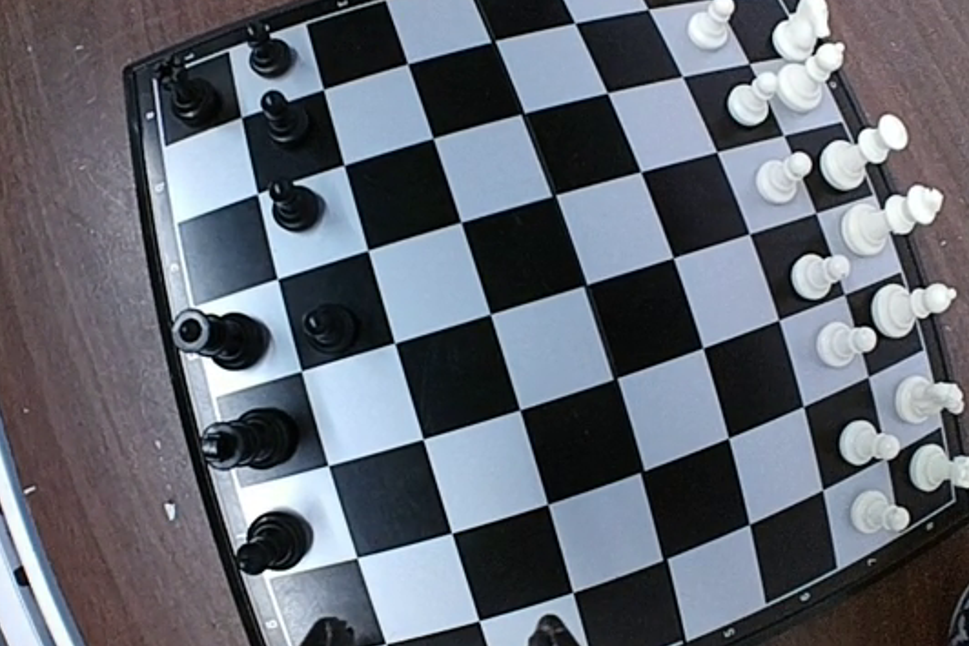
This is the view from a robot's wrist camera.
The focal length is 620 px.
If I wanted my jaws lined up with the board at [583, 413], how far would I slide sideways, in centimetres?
Roughly 4.7cm right for the board at [583, 413].

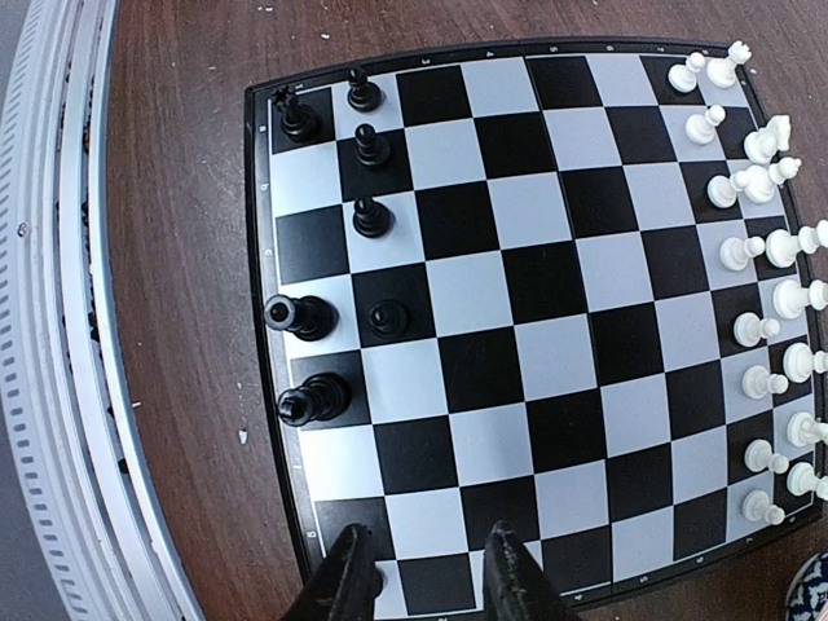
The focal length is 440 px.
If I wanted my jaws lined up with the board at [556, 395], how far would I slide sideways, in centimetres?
Roughly 5.4cm right for the board at [556, 395].

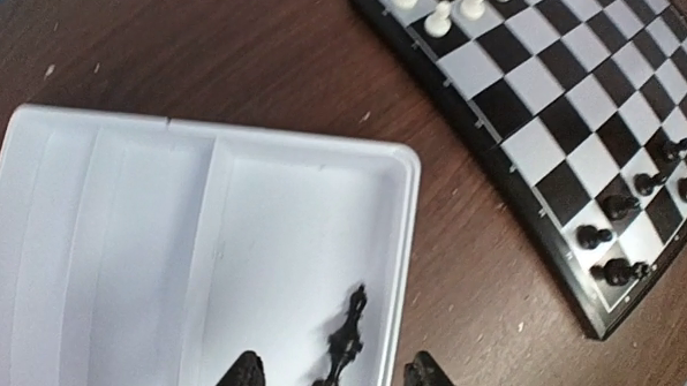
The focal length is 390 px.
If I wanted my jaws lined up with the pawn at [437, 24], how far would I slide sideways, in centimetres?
Roughly 6.5cm right for the pawn at [437, 24].

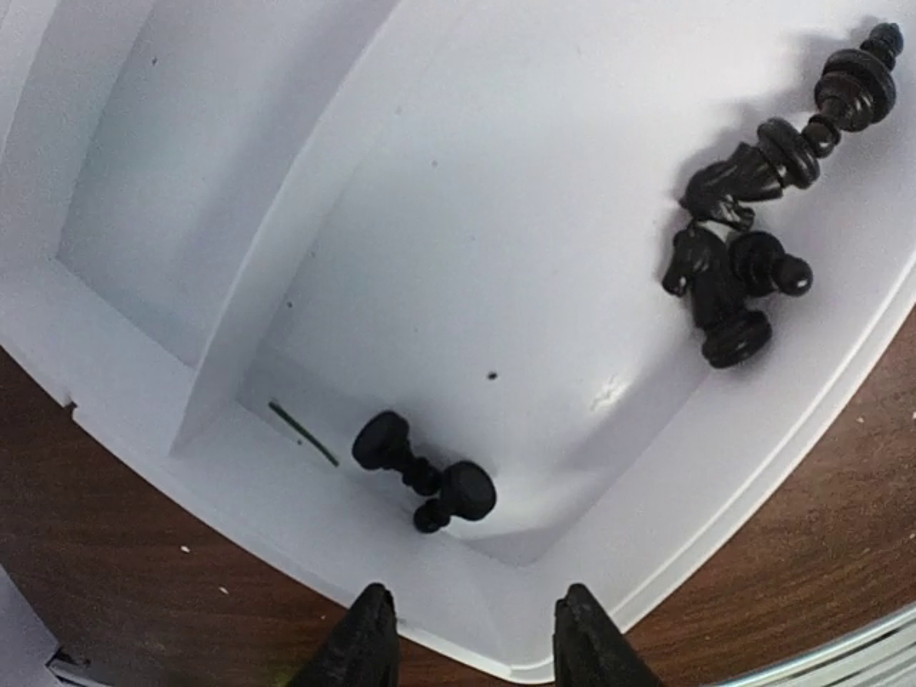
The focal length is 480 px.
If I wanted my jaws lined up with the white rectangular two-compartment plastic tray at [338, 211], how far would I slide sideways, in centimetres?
Roughly 3.2cm left for the white rectangular two-compartment plastic tray at [338, 211].

